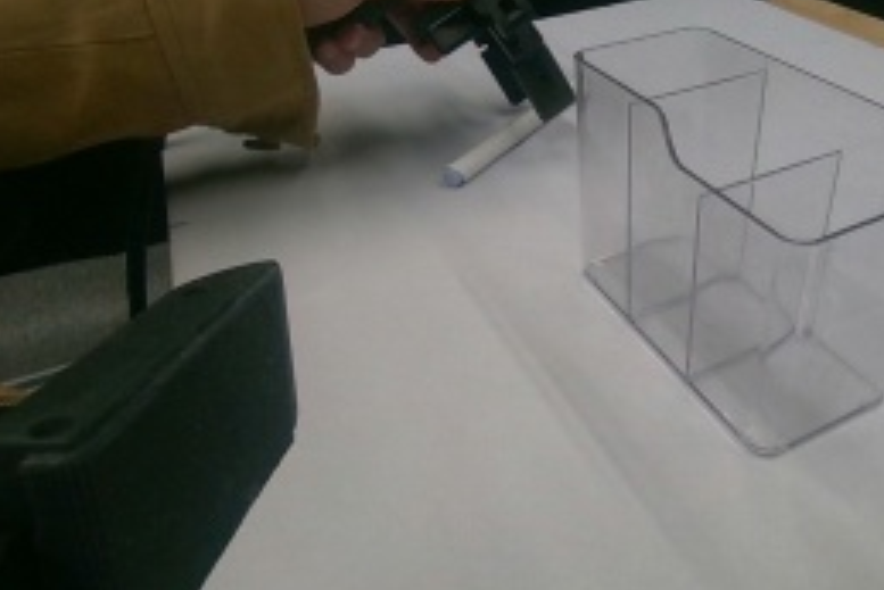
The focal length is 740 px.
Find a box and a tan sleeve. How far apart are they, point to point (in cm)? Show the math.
Box: at (762, 182), depth ≈ 24.6 cm
Tan sleeve: at (35, 39), depth ≈ 32.2 cm
Gap in the image plane ≈ 30.3 cm
Depth gap = 32.2 − 24.6 = 7.6 cm
Total distance = √(gap in the image plane² + depth gap²) = √(30.3² + 7.6²) = 31.2 cm
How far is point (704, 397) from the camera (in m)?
0.264
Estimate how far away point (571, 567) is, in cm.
21.4
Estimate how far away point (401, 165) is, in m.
0.429
